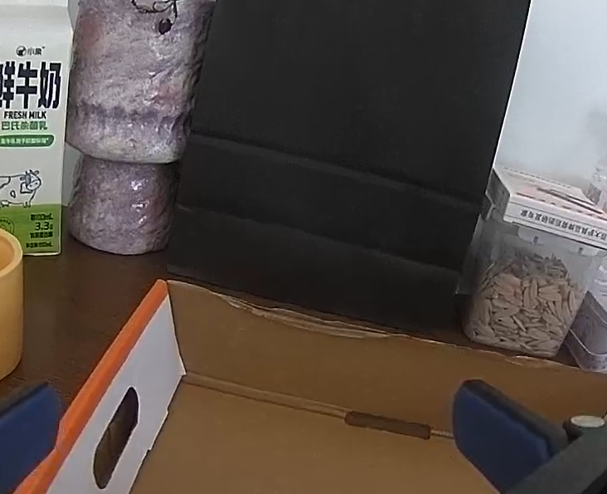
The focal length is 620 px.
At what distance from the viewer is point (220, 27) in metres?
0.48

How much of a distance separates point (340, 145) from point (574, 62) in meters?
0.27

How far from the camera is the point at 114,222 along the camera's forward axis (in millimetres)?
550

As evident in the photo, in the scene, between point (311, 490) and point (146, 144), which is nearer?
point (311, 490)

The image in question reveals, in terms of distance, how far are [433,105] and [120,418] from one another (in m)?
0.34

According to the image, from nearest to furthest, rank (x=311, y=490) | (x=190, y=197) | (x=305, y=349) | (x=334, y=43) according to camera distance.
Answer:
(x=311, y=490)
(x=305, y=349)
(x=334, y=43)
(x=190, y=197)

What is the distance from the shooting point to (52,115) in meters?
0.48

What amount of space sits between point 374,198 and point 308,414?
0.20 metres

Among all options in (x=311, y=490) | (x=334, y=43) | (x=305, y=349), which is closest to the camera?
(x=311, y=490)

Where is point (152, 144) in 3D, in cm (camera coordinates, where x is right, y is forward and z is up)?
(-12.9, 51.6, 8.8)

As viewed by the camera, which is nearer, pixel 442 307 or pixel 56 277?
pixel 56 277

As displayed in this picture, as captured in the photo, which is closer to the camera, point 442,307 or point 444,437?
point 444,437

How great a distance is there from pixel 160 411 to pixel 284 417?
0.08m

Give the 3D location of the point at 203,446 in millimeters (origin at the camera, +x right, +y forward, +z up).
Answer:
(-57, 347, -117)

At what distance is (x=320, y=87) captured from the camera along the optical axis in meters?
0.49

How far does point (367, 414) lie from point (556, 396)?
129mm

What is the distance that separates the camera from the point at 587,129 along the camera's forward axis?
58.0 cm

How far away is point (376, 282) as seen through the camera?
536mm

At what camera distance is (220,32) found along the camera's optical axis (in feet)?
1.59

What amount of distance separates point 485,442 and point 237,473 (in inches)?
9.45

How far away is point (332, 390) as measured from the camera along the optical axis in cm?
39.6

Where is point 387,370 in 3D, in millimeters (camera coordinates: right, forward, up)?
(54, 387, -78)

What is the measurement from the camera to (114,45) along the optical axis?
0.48 metres
